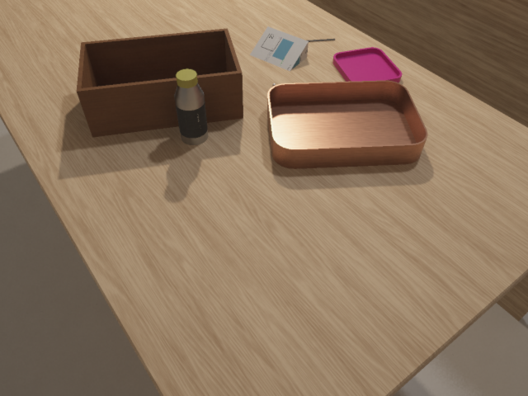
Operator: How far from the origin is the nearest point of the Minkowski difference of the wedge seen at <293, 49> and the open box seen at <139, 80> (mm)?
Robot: 73 millimeters.
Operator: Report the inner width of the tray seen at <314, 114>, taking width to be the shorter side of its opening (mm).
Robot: 164 millimeters.
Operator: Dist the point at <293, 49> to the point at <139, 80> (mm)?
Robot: 303 millimeters.
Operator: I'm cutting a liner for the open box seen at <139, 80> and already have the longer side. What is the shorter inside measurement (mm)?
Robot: 130 millimeters.
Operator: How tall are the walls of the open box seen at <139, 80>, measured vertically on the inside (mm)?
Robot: 83 millimeters.
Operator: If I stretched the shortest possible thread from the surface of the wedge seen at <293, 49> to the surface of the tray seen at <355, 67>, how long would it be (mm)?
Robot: 52 millimeters.
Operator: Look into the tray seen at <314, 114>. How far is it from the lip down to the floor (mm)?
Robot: 38 millimeters.
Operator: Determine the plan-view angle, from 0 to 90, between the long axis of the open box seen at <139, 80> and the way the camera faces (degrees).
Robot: 77 deg.
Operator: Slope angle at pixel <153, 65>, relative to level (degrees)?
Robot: 90 deg.
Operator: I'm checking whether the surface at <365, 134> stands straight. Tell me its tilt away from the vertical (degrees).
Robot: 90 deg.
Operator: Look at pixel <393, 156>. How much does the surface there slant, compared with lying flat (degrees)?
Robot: 90 deg.
